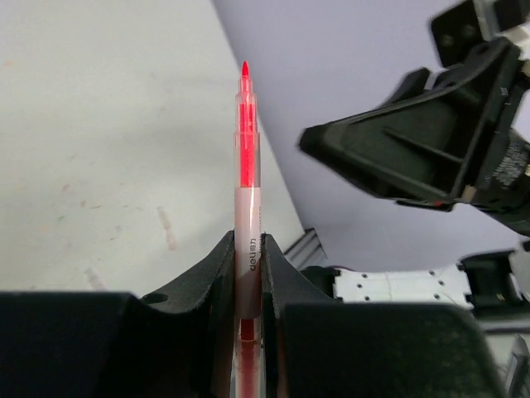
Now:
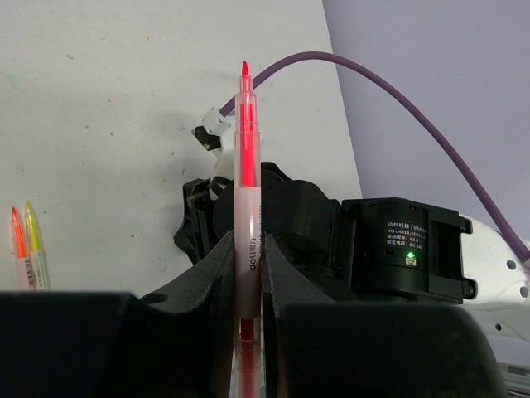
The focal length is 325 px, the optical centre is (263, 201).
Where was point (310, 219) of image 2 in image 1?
moved
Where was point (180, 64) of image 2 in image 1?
[55, 87]
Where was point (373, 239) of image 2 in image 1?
moved
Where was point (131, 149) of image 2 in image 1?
[11, 193]
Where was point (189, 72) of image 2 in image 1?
[69, 95]
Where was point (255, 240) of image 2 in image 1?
moved
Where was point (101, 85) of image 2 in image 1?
out of view
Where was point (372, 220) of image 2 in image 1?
moved
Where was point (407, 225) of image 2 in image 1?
moved
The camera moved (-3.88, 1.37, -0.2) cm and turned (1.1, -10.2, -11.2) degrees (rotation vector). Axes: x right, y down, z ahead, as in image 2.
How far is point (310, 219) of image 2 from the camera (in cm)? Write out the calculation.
In image 1: it moved, so can't triangulate
Estimated depth: about 19.7 cm
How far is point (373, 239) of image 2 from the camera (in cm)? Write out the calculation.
In image 1: it moved, so can't triangulate
Estimated depth: about 22.7 cm
